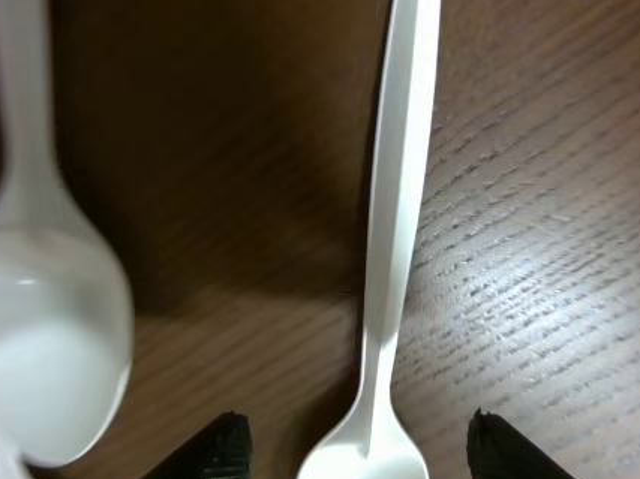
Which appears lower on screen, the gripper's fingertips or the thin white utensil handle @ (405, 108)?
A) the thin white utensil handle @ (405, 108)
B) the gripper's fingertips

B

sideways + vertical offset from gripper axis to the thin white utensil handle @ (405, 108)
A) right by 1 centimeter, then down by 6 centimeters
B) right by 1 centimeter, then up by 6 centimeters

B

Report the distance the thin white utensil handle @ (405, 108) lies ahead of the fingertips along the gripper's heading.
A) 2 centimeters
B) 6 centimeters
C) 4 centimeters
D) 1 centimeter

C

